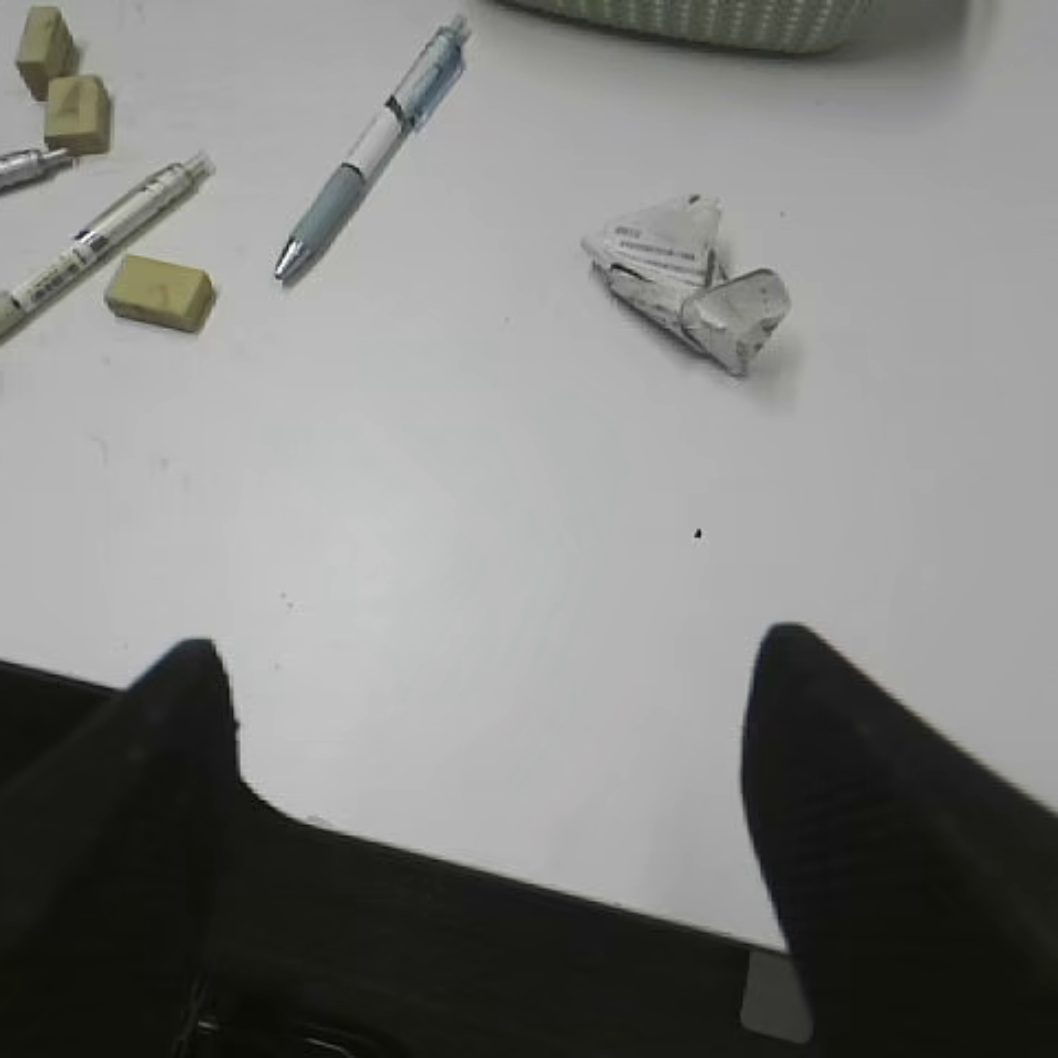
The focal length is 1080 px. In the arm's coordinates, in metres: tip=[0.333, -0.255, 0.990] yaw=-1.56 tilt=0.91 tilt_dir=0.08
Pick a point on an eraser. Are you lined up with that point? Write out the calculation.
Eraser: at (153, 292)
Going straight down, the gripper lands at: (575, 1004)
Offset right in the picture ≈ -0.135 m
Offset up in the picture ≈ 0.210 m
Picture right, in the arm's axes = (cos(yaw), sin(yaw)) = (cos(-1.56), sin(-1.56)) = (0.011, -1.000)
Picture up, in the arm's axes = (-sin(yaw), cos(yaw)) = (1.000, 0.011)
Move = offset right × picture right + offset up × picture up = -0.135 × (0.011, -1.000) + 0.210 × (1.000, 0.011) = (0.209, 0.137) m
Goal = tip + move = (0.333, -0.255) + (0.209, 0.137) = (0.542, -0.118) m
Length of the move = √(0.209² + 0.137²) = 0.250 m
Lined up (within 0.02 m)? 0.250 ≥ 0.02, so no
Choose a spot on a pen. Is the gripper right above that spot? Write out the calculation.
Pen: at (162, 188)
Going straight down, the gripper lands at: (575, 1004)
Offset right in the picture ≈ -0.138 m
Offset up in the picture ≈ 0.262 m
Picture right, in the arm's axes = (cos(yaw), sin(yaw)) = (cos(-1.56), sin(-1.56)) = (0.011, -1.000)
Picture up, in the arm's axes = (-sin(yaw), cos(yaw)) = (1.000, 0.011)
Move = offset right × picture right + offset up × picture up = -0.138 × (0.011, -1.000) + 0.262 × (1.000, 0.011) = (0.260, 0.141) m
Goal = tip + move = (0.333, -0.255) + (0.260, 0.141) = (0.593, -0.114) m
Length of the move = √(0.260² + 0.141²) = 0.296 m
Lined up (within 0.02 m)? 0.296 ≥ 0.02, so no
